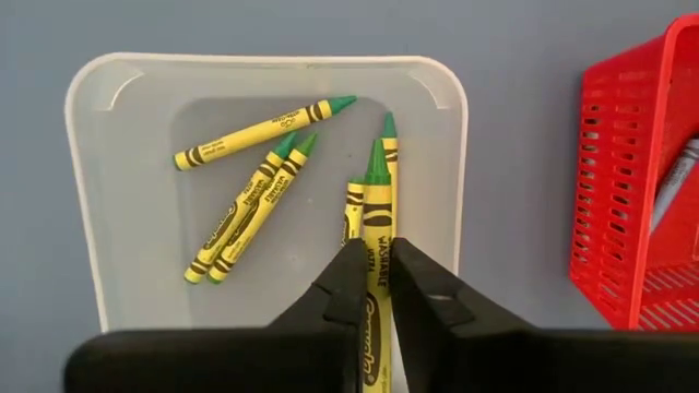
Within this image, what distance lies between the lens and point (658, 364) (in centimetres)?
3.6

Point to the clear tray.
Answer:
(109, 197)

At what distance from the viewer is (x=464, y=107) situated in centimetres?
18.3

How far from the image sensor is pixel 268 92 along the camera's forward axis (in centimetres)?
17.1

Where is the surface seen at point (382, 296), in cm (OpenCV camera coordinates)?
(0.9, 2.7, 9.8)

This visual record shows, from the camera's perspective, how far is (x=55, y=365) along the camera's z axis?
18.9 cm

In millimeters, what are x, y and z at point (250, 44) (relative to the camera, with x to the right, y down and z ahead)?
(-46, -72, 166)

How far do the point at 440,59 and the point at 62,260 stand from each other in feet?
0.705

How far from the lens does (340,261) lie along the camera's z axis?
3.31 inches

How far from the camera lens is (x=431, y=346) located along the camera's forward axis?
0.071 meters

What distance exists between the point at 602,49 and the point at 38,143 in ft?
0.930

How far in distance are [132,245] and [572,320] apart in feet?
0.851

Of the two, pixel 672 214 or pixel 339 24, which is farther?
pixel 672 214

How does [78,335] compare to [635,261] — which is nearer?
[635,261]

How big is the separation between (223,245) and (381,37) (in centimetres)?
12.8

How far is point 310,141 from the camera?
0.565 feet

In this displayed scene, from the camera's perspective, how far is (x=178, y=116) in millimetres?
169

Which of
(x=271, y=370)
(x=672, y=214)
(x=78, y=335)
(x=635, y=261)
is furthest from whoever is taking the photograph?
(x=672, y=214)
